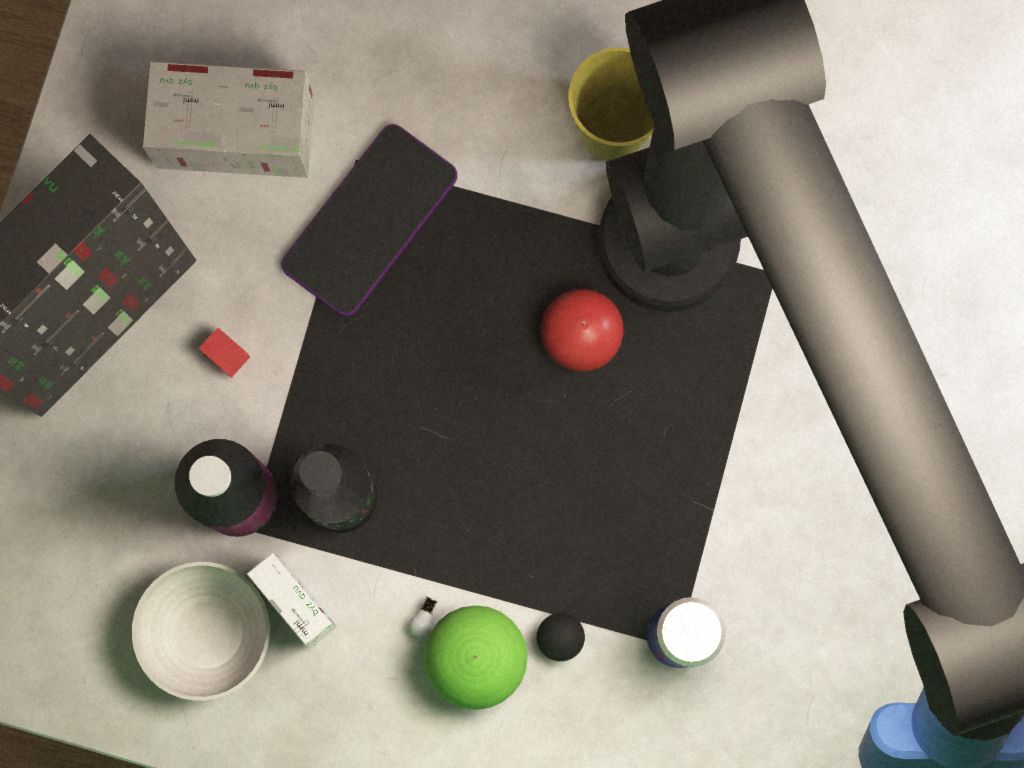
Can you estimate how far the bottle at pixel x=334, y=488 is from the bulb at pixel x=422, y=619, in feet?
0.7
Roughly how far is the bowl at pixel x=200, y=631 from the box at pixel x=228, y=119 in the actual scene, in feet?
1.4
What's the distance from my viewpoint to the box at pixel x=228, y=119, in feet?
6.1
I want to know how far the bulb at pixel x=422, y=619 is from the camera. [feet]
6.1
